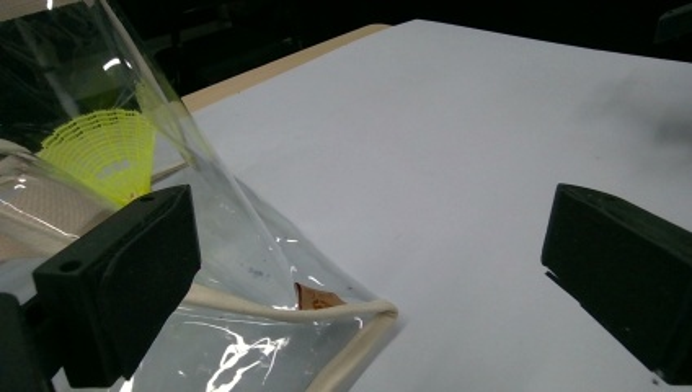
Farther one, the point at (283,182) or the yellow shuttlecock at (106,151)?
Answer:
the point at (283,182)
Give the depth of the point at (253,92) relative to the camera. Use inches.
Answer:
17.5 inches
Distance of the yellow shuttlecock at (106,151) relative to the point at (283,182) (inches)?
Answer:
5.0 inches
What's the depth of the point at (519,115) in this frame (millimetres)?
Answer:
376 millimetres
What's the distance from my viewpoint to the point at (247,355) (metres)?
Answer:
0.189 metres
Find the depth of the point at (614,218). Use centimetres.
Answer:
7.3 centimetres
